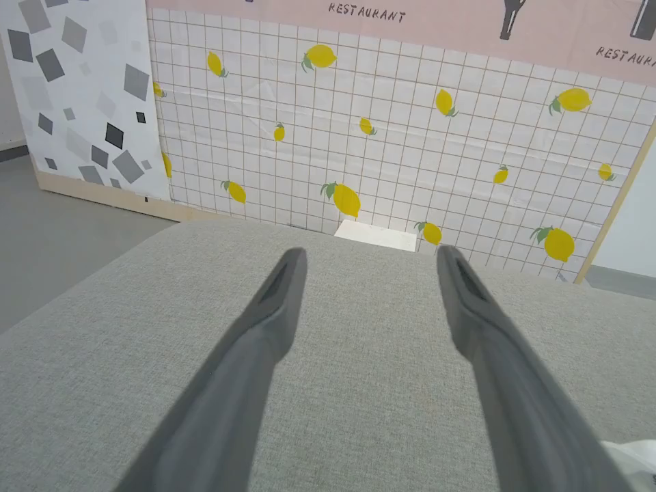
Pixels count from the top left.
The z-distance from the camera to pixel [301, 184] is 0.96 m.
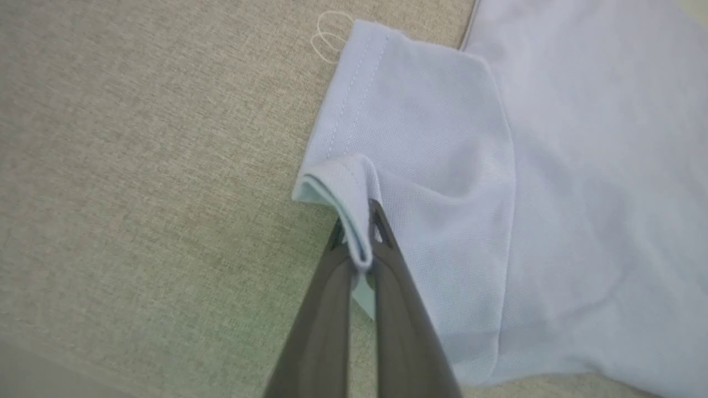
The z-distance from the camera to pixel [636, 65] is 0.17 m.
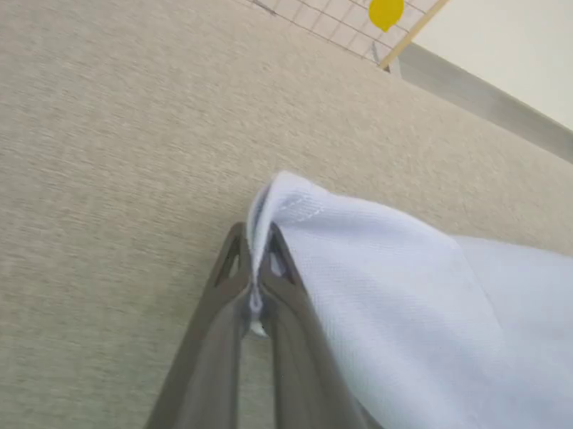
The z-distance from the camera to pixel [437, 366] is 0.19 m.
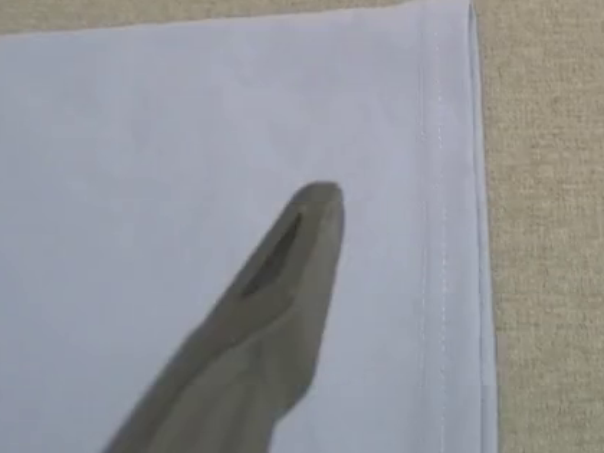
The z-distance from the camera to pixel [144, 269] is 0.26 m.
